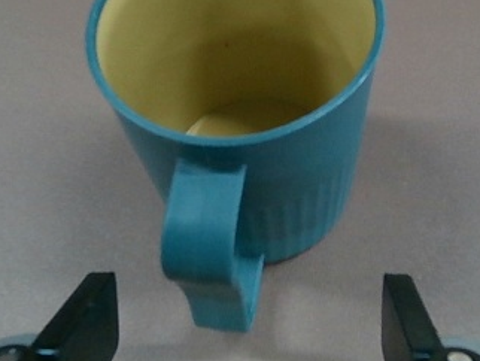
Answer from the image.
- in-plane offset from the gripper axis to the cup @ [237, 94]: Left: 1.0 centimetres, up: 5.6 centimetres
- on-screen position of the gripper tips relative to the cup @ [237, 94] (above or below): Below
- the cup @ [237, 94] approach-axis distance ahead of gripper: 9.1 centimetres
